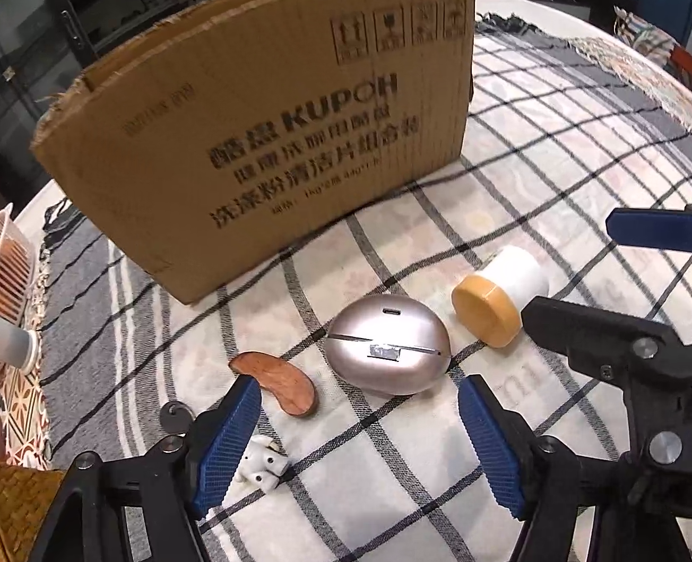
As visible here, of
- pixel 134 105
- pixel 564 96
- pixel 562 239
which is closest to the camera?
pixel 134 105

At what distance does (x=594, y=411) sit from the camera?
0.135 metres

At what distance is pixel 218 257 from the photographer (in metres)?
0.185

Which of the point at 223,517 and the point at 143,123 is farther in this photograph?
the point at 223,517

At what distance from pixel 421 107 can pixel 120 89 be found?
0.515 ft

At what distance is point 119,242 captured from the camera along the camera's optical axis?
0.447ft

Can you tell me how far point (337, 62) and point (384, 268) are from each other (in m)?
0.122

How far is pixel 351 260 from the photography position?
0.675 ft

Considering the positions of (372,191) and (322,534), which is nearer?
(322,534)

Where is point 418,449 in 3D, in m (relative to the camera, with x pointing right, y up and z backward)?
(0.036, -0.085, -0.147)

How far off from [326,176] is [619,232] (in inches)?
6.26

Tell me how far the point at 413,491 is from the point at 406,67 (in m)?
0.218

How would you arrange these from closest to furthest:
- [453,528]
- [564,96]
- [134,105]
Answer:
1. [134,105]
2. [453,528]
3. [564,96]

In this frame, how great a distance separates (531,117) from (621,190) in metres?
0.114

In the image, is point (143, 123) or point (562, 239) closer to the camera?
point (143, 123)

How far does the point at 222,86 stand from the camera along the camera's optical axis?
110mm

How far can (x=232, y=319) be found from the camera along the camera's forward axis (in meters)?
0.199

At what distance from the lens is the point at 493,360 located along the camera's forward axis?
0.533 ft

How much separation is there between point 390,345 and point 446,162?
155mm

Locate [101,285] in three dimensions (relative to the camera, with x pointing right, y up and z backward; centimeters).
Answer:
(-22.3, -0.2, -23.5)

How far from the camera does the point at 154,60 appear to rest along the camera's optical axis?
8.5 cm

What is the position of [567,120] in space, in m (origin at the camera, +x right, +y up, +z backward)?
(0.227, 0.170, -0.251)

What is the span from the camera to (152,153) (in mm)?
114
